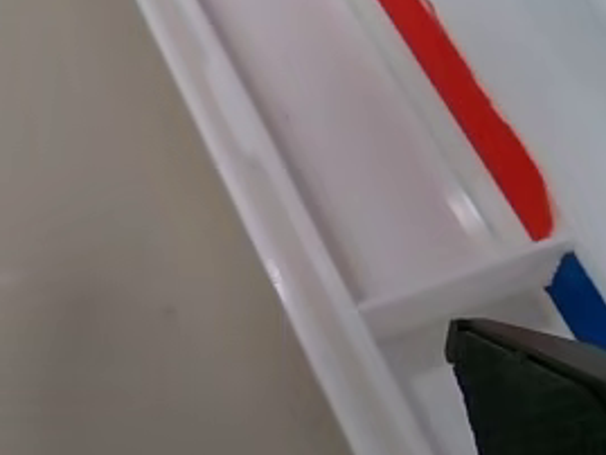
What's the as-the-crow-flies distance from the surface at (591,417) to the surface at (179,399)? 68 mm
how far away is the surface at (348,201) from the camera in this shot 157 mm
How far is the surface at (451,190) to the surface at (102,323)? 65 mm
